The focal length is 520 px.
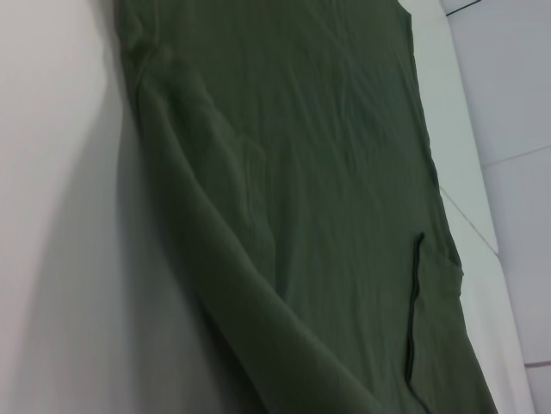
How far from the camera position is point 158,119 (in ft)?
0.785

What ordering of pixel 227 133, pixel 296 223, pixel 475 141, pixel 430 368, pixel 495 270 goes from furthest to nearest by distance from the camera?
pixel 475 141, pixel 495 270, pixel 430 368, pixel 296 223, pixel 227 133

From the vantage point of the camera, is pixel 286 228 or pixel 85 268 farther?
pixel 286 228

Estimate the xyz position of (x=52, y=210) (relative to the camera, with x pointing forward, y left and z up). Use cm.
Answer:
(18.8, 7.7, 0.0)

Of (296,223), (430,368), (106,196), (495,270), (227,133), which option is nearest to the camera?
(106,196)

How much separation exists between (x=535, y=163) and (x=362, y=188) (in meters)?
0.668

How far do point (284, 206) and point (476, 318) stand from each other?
0.453 m

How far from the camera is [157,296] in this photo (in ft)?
0.718

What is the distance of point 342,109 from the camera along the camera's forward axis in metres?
0.456

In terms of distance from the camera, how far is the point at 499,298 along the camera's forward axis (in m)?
0.844

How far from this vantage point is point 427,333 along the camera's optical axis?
482 millimetres

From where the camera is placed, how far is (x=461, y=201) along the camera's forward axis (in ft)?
2.581

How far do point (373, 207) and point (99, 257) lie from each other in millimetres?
301

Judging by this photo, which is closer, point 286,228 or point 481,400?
point 286,228

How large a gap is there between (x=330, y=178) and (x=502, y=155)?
0.735 metres

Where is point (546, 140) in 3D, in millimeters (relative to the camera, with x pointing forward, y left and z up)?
(974, -509, 129)

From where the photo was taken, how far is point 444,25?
1093 mm

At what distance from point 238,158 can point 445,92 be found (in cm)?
70.6

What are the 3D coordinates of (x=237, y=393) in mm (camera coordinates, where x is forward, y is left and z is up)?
(245, 15, -85)

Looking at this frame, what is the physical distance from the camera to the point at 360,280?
1.299 feet

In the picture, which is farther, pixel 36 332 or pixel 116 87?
pixel 116 87

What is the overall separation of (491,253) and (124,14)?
0.795 meters

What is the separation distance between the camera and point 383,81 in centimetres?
58.3
